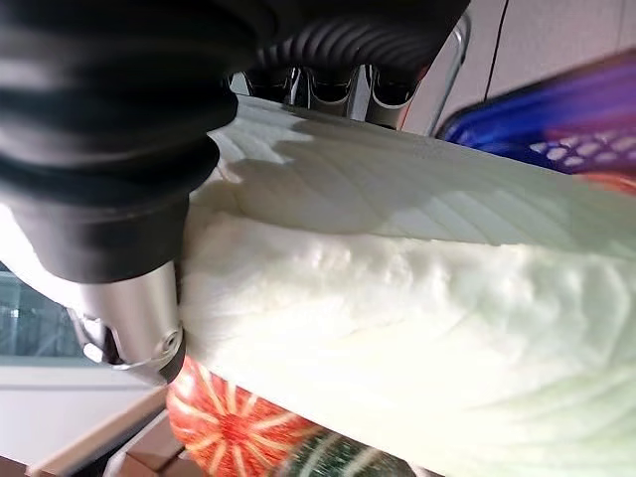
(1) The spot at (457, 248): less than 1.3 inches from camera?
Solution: no
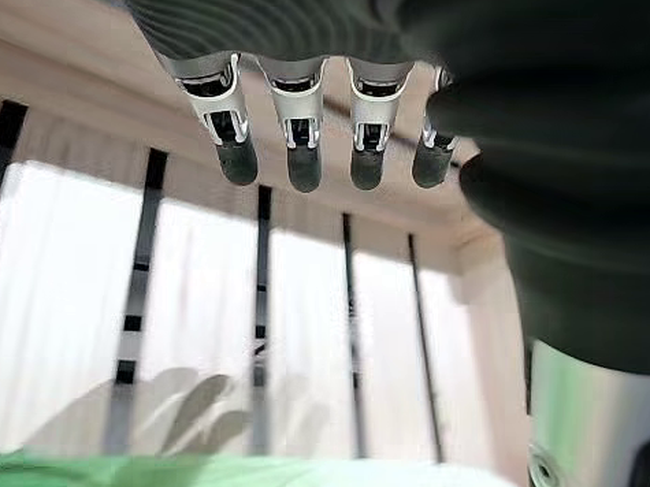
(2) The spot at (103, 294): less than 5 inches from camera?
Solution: no
